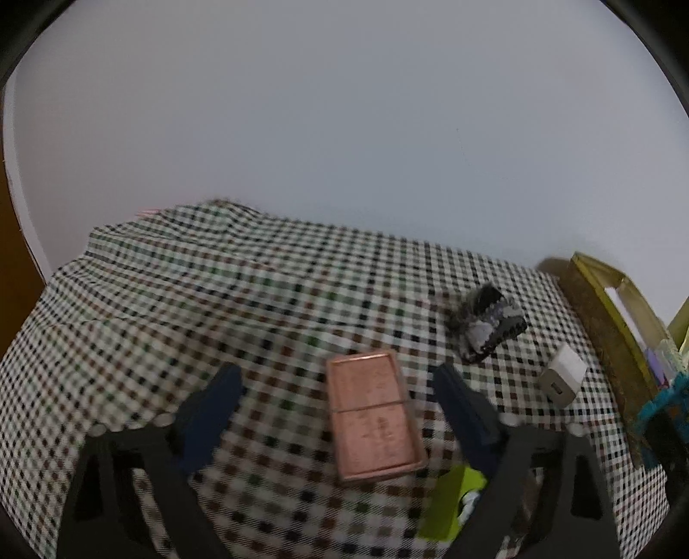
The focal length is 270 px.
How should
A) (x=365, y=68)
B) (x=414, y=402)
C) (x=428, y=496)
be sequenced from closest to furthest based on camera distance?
(x=428, y=496) → (x=414, y=402) → (x=365, y=68)

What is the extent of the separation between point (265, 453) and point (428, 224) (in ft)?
0.931

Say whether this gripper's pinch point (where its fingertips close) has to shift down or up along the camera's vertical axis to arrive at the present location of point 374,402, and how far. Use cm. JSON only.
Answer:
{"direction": "down", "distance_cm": 2.0}

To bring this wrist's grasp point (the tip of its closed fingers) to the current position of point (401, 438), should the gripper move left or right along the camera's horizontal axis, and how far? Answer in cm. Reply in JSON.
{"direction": "right", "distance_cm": 2.9}

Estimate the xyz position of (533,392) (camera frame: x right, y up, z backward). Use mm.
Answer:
(146, -75, -148)

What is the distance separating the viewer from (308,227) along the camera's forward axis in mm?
287

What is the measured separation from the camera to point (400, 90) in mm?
207

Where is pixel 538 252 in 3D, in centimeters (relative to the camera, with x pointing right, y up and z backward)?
(27.2, 5.5, -28.4)

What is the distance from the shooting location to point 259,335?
0.166 m

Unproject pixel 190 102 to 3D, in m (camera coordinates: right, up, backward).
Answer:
(-0.185, 0.237, -0.229)

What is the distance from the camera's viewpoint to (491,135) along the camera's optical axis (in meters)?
0.215

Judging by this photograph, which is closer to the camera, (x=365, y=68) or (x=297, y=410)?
(x=297, y=410)

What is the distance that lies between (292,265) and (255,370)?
0.110 meters

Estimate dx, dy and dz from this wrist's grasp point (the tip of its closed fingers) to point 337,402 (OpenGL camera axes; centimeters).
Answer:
(0.0, -2.0, 0.5)

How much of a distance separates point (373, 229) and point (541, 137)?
9.62 inches

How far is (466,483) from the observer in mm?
81

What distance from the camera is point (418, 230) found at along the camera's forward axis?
30.2 cm

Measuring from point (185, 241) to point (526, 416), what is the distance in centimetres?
34.0

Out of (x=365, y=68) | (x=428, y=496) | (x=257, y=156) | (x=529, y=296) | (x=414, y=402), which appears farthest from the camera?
(x=257, y=156)

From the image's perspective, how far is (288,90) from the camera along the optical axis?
221mm

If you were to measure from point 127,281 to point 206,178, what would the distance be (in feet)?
0.574

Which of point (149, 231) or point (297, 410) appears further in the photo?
point (149, 231)

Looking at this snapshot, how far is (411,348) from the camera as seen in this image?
17.4cm

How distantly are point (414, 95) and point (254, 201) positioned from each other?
0.227m

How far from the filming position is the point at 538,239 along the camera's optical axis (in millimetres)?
273

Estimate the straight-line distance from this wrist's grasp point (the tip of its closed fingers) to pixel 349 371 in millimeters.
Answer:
13
